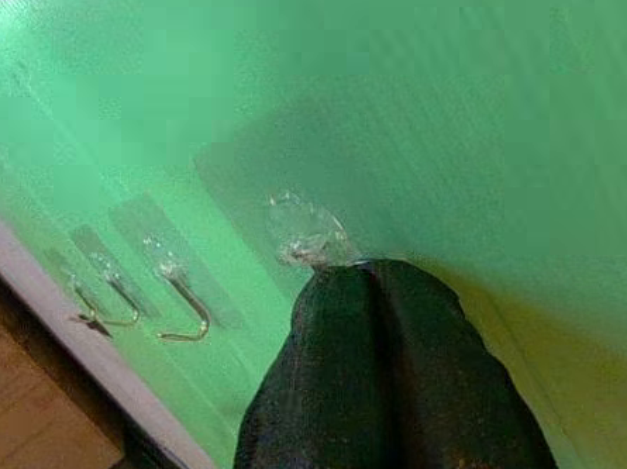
[INFO] farthest of point (507, 344) and point (414, 442): Point (507, 344)
[INFO] closest to lens, point (569, 461) or point (405, 324): Point (405, 324)
[INFO] estimated 3D distance, point (506, 272) to point (248, 148): 5 cm
[INFO] deeper of point (248, 148) and point (7, 340): Point (7, 340)
[INFO] line length point (507, 344) to point (569, 461): 3 cm
[INFO] sensor-to-point (506, 272) distance: 8 cm
[INFO] estimated 3D distance, point (414, 442) to point (7, 340): 87 cm
